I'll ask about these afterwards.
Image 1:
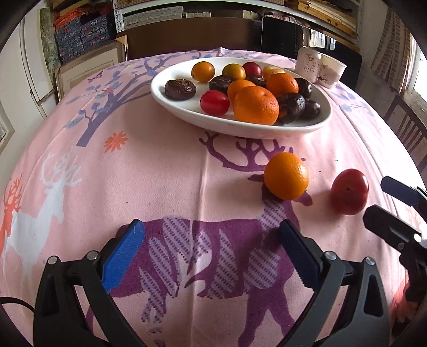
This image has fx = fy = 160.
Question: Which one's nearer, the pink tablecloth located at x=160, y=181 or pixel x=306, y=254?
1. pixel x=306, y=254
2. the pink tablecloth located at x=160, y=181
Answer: 1

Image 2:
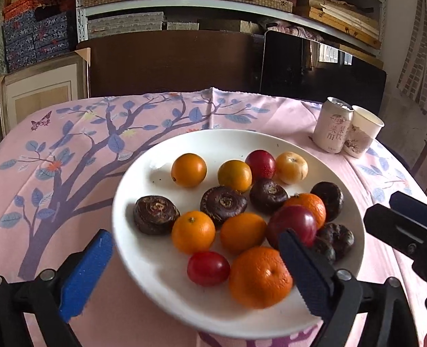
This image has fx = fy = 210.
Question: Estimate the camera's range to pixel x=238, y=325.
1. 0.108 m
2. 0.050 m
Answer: 1

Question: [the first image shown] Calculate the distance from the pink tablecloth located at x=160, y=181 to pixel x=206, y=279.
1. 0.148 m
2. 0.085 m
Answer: 2

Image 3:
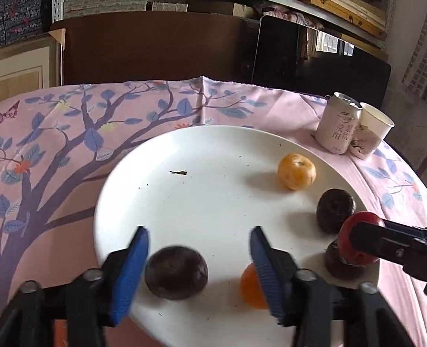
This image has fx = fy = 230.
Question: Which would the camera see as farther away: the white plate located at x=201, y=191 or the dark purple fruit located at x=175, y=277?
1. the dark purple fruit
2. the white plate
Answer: 2

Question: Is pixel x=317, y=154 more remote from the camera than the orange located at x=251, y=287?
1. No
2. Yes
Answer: 2

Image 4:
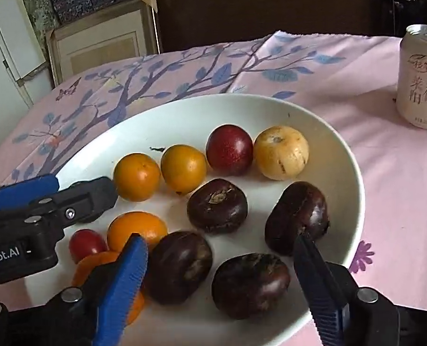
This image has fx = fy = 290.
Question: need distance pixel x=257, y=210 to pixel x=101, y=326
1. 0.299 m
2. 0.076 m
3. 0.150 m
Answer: 3

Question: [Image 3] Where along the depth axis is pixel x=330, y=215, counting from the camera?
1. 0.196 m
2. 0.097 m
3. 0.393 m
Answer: 1

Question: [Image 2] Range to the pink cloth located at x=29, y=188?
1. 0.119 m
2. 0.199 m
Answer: 2

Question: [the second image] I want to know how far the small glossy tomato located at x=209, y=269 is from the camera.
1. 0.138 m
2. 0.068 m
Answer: 1

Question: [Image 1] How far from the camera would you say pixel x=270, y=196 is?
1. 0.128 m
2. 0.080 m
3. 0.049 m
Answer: 1

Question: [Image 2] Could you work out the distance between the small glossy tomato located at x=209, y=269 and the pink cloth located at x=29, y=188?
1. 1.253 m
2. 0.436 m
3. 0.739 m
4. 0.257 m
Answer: 4

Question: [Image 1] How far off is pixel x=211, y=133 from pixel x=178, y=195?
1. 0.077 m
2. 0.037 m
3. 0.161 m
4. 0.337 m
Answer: 1

